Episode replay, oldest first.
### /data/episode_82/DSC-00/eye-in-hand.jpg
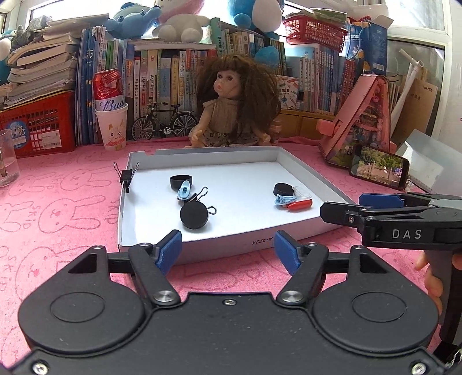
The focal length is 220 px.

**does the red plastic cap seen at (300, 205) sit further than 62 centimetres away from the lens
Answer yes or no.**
No.

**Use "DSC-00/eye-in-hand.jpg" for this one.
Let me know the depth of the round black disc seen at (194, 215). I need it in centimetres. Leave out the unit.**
24.3

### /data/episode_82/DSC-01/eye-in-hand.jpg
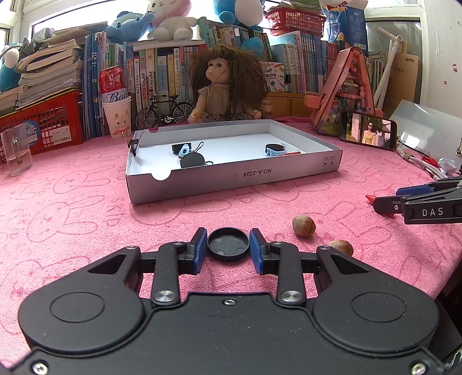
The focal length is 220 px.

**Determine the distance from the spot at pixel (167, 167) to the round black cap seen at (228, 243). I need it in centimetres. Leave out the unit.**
17.9

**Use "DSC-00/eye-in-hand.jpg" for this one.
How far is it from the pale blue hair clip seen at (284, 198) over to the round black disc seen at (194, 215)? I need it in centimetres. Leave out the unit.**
13.1

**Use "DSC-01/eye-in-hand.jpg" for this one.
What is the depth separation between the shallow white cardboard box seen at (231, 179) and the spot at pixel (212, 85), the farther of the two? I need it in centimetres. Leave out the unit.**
25.7

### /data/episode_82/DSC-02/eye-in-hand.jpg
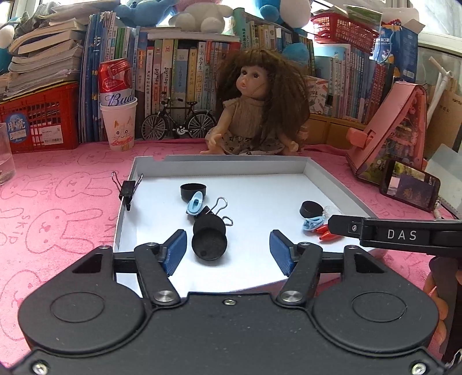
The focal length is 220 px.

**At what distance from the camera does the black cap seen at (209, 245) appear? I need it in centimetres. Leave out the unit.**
19.3

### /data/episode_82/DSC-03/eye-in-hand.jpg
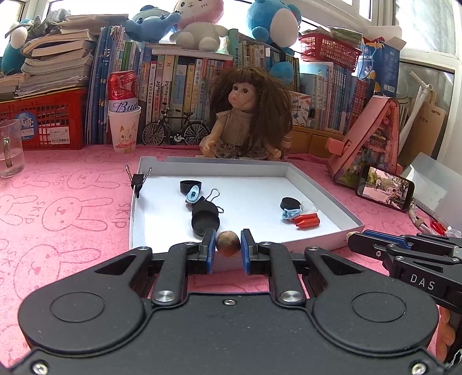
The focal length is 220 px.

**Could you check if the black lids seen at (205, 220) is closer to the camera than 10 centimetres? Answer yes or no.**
No.

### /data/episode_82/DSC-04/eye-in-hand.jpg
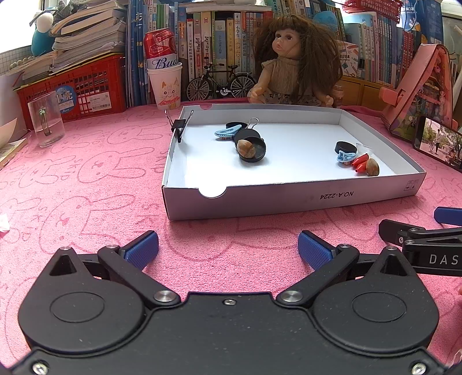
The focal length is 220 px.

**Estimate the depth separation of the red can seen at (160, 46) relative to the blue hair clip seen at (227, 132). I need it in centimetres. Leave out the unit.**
5.3

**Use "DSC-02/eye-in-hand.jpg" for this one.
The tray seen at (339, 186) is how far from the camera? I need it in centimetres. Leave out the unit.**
30.2

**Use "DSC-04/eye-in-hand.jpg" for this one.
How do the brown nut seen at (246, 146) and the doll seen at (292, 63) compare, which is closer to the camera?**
brown nut

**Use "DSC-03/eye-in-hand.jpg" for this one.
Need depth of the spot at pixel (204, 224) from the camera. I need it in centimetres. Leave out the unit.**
24.4

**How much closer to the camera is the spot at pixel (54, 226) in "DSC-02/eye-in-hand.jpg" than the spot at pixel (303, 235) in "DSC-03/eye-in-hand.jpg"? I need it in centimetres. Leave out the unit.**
9.1

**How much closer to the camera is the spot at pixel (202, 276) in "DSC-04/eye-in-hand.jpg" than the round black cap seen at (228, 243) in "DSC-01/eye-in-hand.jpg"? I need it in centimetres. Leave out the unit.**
2.7

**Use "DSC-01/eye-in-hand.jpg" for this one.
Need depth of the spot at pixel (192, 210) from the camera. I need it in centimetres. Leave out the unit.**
21.1

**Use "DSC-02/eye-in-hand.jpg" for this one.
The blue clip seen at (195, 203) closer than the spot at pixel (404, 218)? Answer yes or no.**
Yes.

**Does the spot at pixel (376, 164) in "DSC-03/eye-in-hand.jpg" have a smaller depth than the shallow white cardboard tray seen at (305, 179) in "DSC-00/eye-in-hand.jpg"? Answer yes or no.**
No.

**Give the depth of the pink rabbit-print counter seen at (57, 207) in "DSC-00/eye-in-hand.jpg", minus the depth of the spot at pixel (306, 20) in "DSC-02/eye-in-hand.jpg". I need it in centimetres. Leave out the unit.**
-22.7

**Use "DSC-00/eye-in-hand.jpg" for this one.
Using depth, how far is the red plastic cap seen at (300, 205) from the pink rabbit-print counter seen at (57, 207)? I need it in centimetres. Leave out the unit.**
35.2

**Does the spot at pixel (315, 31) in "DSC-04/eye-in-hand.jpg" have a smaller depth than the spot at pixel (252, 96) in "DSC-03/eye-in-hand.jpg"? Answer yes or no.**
Yes.

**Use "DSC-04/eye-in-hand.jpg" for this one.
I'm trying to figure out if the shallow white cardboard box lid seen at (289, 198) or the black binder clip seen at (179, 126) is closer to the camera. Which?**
shallow white cardboard box lid

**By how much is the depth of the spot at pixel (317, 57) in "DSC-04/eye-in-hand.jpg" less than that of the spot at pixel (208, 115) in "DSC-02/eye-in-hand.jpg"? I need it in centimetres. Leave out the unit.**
12.4

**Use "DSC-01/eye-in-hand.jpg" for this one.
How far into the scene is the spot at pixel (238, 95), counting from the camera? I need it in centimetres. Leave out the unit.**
48.6

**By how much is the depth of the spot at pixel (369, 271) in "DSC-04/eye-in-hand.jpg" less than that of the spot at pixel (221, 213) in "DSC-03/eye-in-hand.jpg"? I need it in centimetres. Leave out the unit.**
23.0

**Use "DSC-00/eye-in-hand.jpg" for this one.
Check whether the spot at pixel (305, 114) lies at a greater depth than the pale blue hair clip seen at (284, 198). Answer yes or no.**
Yes.

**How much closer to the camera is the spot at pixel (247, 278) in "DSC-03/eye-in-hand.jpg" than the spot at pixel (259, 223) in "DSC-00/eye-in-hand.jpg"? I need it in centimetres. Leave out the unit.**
6.6

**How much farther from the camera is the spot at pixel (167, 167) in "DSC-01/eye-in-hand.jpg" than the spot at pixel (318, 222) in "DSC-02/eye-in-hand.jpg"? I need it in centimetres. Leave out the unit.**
5.3

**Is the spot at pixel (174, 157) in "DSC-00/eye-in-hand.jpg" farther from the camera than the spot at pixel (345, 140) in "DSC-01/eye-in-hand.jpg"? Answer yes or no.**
No.

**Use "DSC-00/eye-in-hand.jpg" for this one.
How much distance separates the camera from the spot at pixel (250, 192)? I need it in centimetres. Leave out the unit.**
32.8

